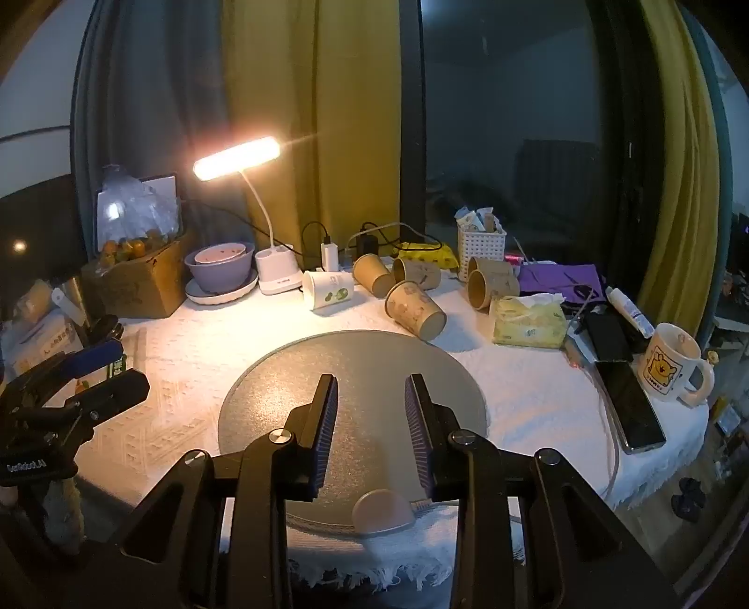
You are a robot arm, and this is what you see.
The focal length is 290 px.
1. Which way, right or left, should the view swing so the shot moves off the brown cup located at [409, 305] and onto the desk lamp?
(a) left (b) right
a
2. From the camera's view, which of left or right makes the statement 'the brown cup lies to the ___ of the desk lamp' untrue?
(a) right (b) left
b
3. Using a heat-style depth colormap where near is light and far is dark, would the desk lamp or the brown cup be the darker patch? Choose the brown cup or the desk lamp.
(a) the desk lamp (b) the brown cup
a
